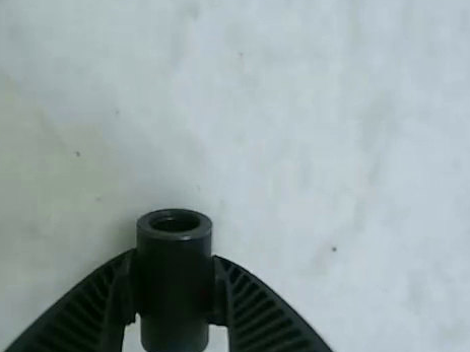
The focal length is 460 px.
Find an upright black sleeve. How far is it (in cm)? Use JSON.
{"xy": [173, 284], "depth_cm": 11.5}
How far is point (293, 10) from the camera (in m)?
0.109
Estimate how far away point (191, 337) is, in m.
0.121
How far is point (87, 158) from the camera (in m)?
0.117
